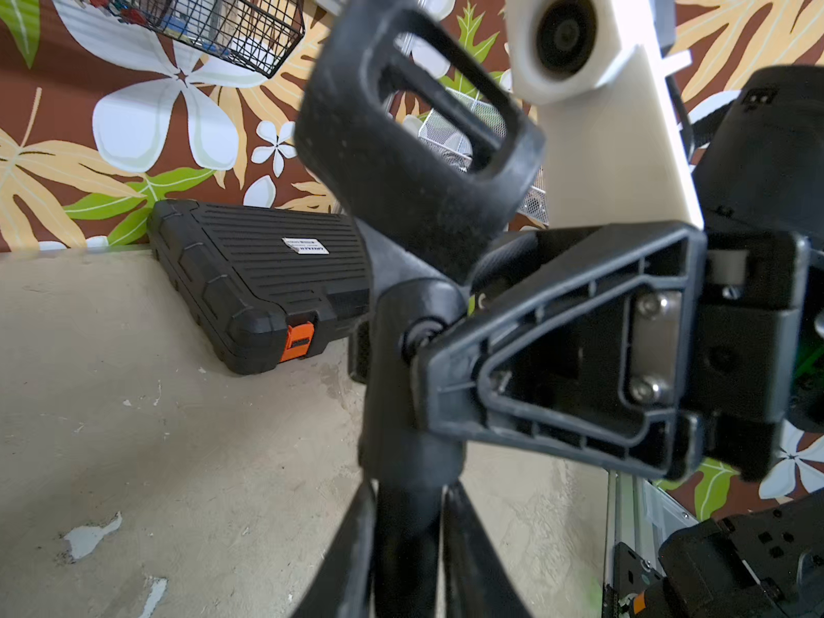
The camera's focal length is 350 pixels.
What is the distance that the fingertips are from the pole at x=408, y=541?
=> 0.018m away.
